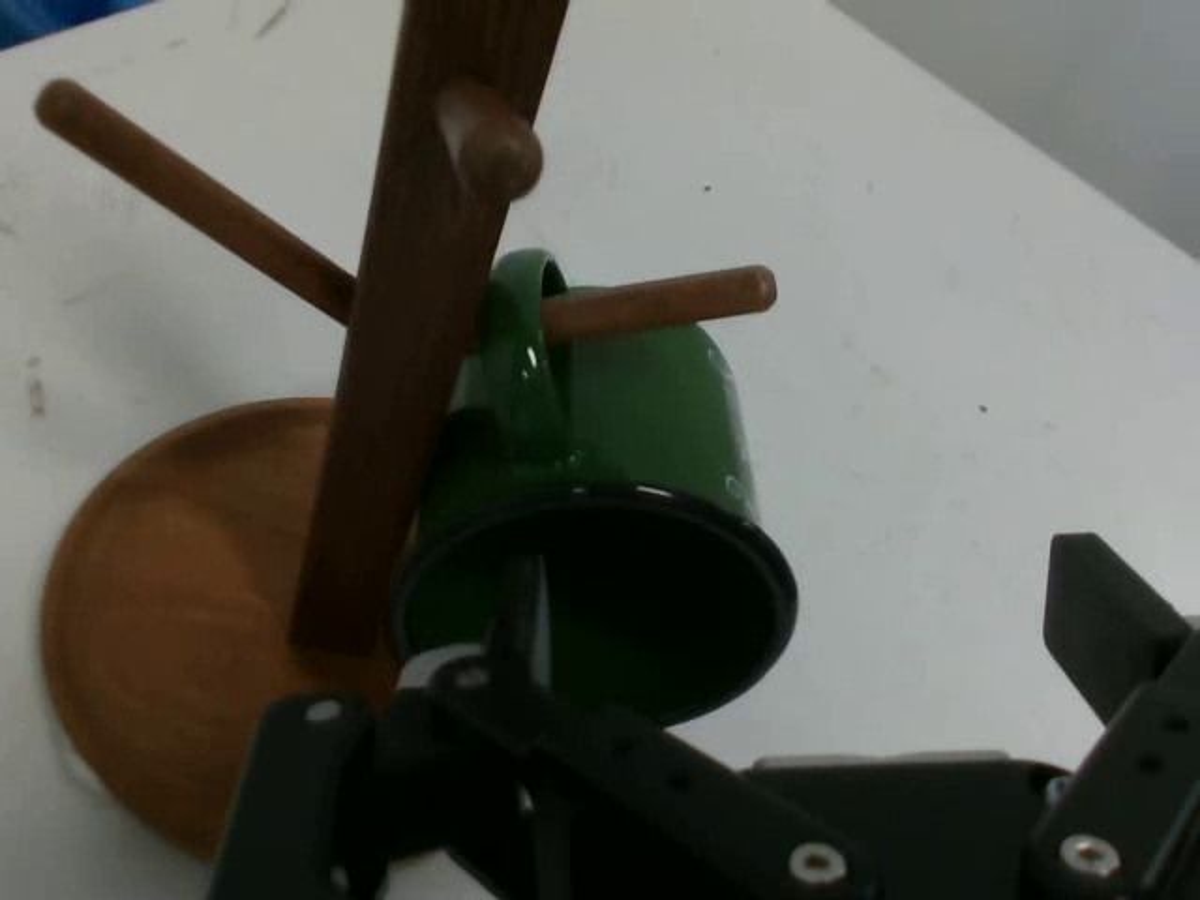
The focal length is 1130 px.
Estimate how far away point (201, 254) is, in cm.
40.6
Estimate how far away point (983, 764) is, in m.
0.116
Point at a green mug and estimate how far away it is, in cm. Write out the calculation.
Location: (593, 458)
Edge pixels: (439, 444), (773, 544)
Size in pixels = √((773 − 439)² + (544 − 444)²) = 349 px
True size ≈ 7.5 cm
Depth = focal length × true size / size in pixels = 1130 × 7.5 / 349 = 24.3 cm
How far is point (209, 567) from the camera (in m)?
0.317
